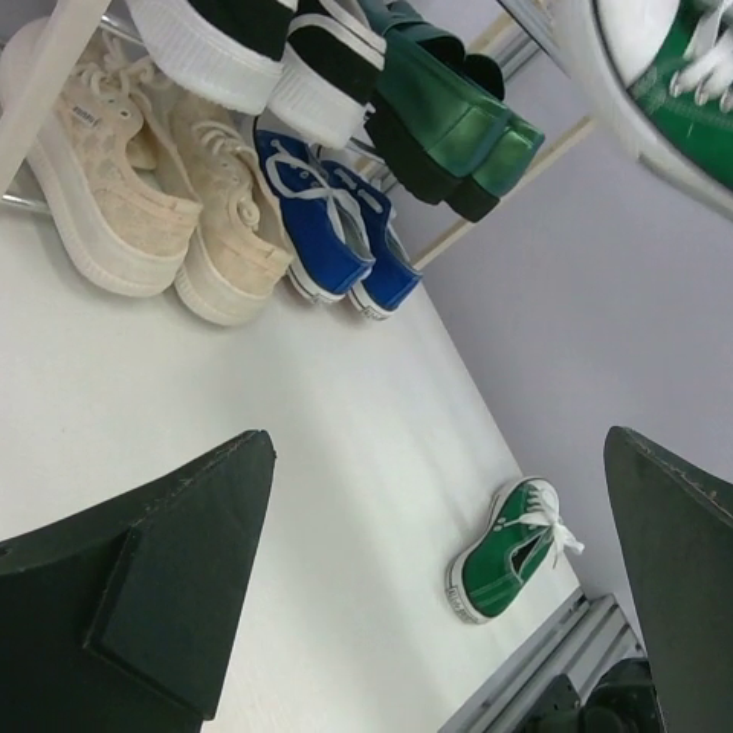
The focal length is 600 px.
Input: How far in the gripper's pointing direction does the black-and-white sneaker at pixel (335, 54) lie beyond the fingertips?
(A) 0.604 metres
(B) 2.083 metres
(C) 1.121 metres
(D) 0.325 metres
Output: (D)
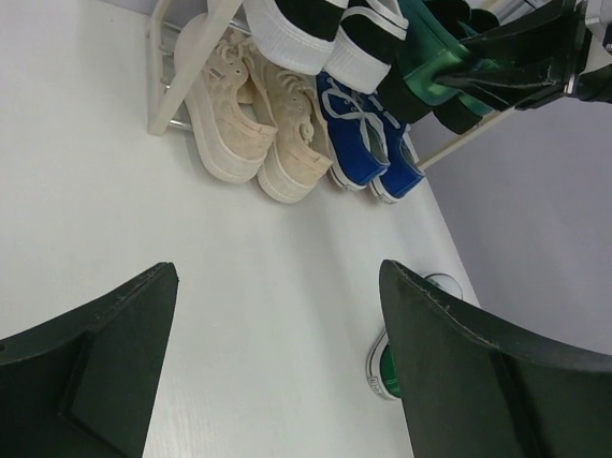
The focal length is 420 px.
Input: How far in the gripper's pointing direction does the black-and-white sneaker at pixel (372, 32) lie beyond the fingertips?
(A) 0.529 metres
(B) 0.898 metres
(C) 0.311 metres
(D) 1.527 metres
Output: (C)
